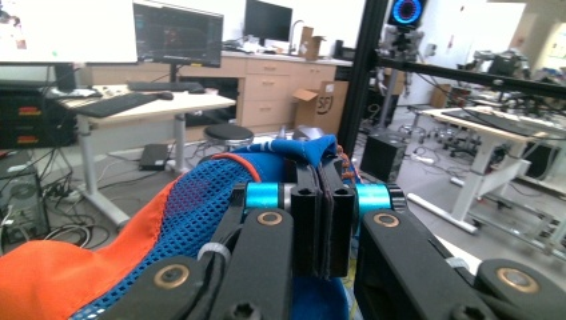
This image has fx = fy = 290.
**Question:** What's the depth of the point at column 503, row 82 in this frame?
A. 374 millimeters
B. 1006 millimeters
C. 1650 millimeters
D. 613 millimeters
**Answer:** B

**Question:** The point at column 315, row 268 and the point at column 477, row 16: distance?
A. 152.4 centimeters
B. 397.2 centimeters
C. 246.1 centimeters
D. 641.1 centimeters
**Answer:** D

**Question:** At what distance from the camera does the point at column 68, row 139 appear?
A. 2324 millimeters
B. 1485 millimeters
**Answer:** A

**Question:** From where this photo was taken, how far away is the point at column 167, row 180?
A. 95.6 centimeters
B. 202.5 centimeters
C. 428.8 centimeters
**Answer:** B

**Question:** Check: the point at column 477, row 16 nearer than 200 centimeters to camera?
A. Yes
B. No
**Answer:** B

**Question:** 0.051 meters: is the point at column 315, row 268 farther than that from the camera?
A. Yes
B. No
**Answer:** A

